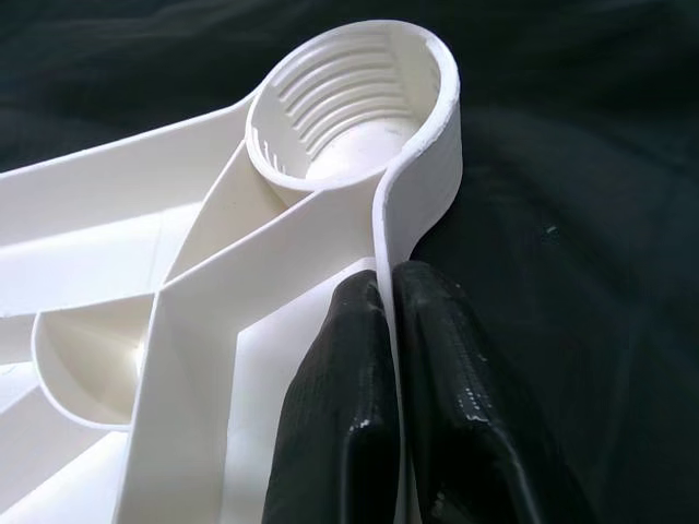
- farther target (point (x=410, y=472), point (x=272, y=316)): Point (x=272, y=316).
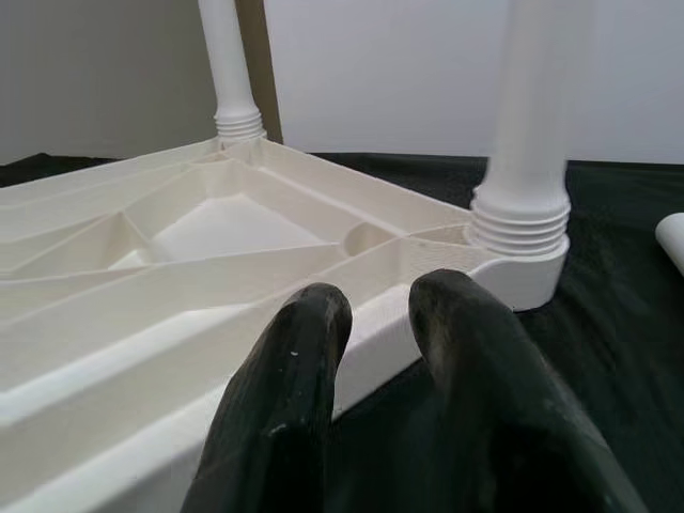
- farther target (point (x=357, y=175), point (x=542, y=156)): Point (x=357, y=175).
